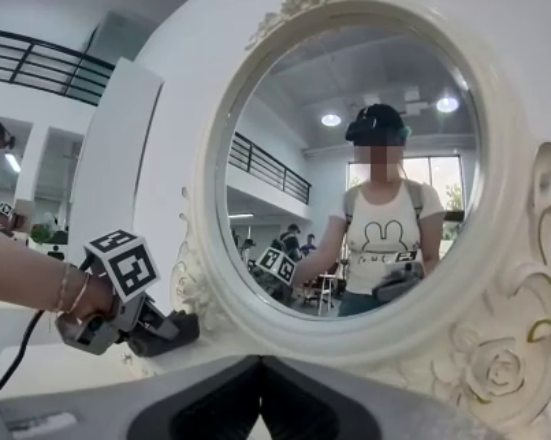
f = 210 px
**Question:** Does the point at (397, 309) lie farther from the camera than the point at (149, 331)? Reply YES or NO.
**Answer:** NO.

**Question:** So how far is the point at (123, 336) from the point at (397, 309)?
**Answer:** 0.372 m.

**Question:** What depth would a depth sensor at the camera report for the point at (148, 338)?
**Answer:** 0.252 m.

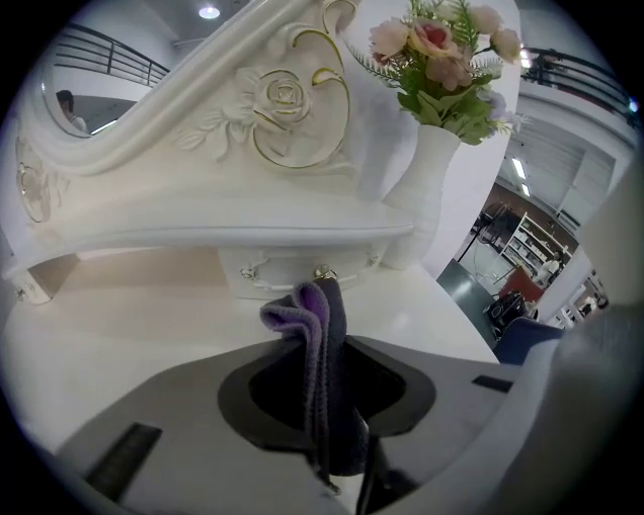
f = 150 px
**Question:** Does the point at (445, 167) lie farther from the camera than the point at (450, 302)? Reply YES or NO.
**Answer:** NO.

**Question:** So how far is the point at (372, 263) from the point at (450, 302)?
**Answer:** 0.159 m.

**Question:** What depth would a depth sensor at the camera report for the point at (209, 255)?
**Answer:** 0.180 m.

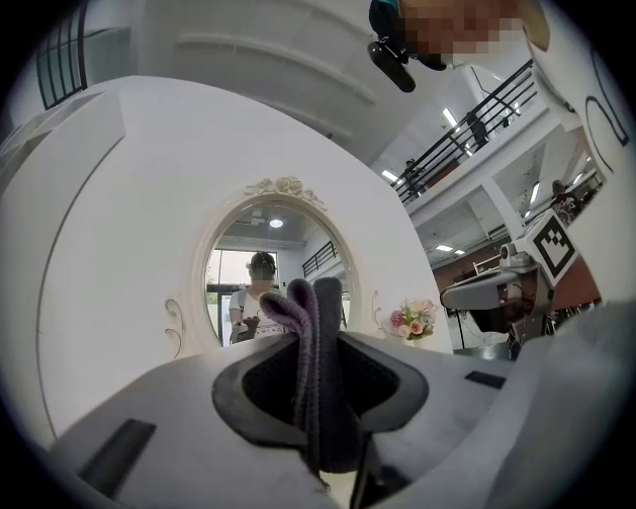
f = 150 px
**Question:** Does the point at (374, 140) lie farther from the camera than the point at (314, 184)? Reply YES or NO.
**Answer:** YES.

**Question:** So how far is the point at (314, 184) from the point at (374, 140)?
**Answer:** 4.622 m.

**Question:** What depth would a depth sensor at the camera report for the point at (377, 301)?
**Answer:** 0.525 m.

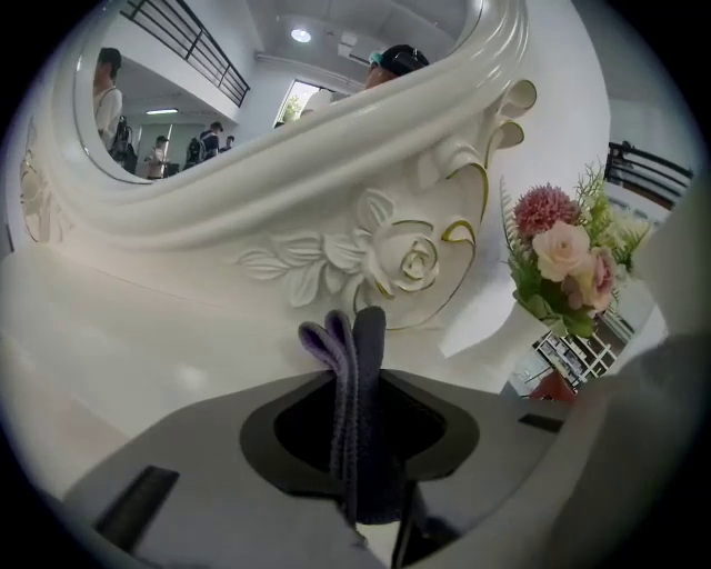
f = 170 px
**Question:** So how far is the point at (477, 213) from the point at (346, 329)?
**Answer:** 0.154 m.

**Question:** What depth would a depth sensor at the camera report for the point at (477, 213)?
**Answer:** 0.129 m.

